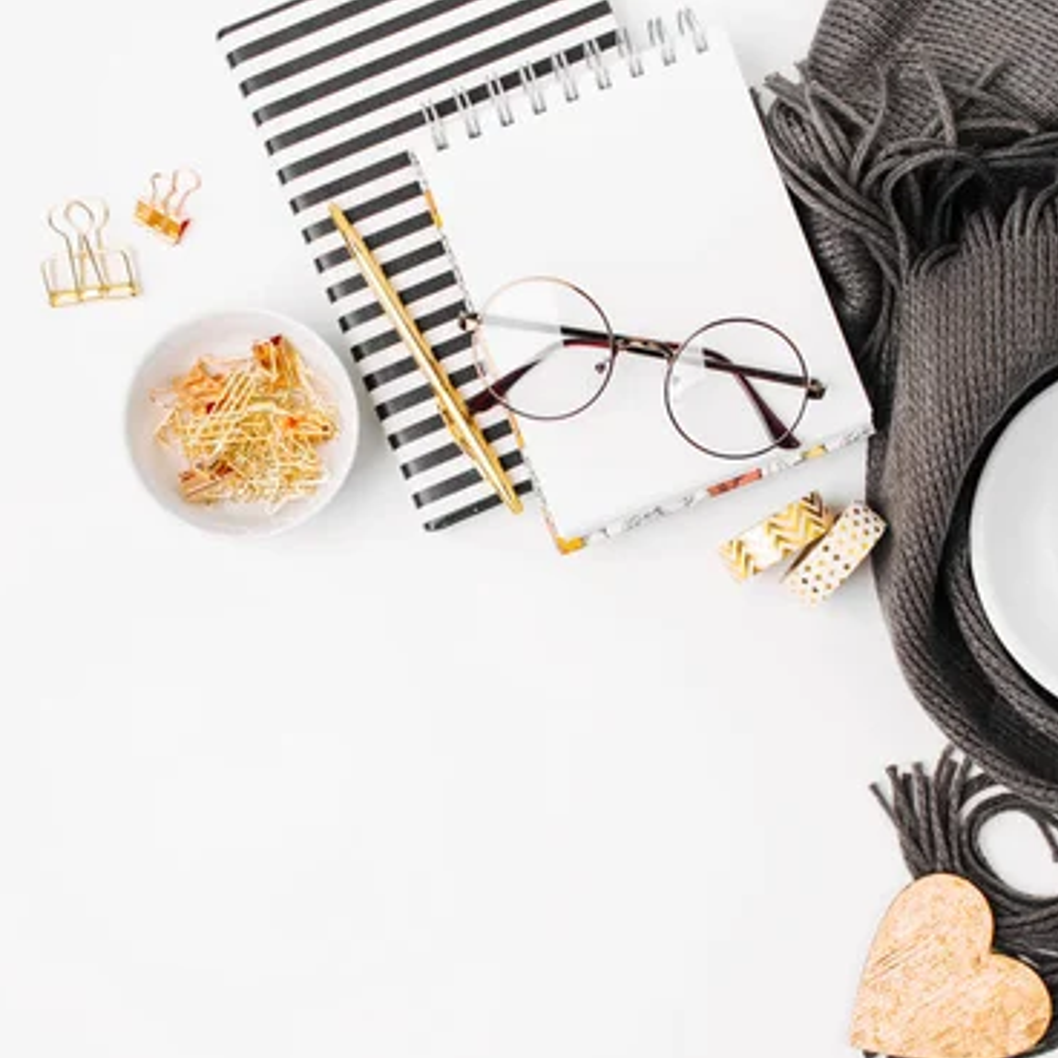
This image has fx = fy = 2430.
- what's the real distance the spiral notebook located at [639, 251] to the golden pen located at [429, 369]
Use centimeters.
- Best guess: 10cm.
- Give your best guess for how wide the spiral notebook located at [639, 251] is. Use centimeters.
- Looks like 13cm.
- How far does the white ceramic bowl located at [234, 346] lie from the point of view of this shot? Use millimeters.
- Estimated at 983mm.
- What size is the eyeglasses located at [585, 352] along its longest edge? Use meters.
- Best guess, 0.15m.
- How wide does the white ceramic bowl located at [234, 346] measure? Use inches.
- Somewhere near 3in.
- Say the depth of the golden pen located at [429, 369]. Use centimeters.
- Approximately 96cm.
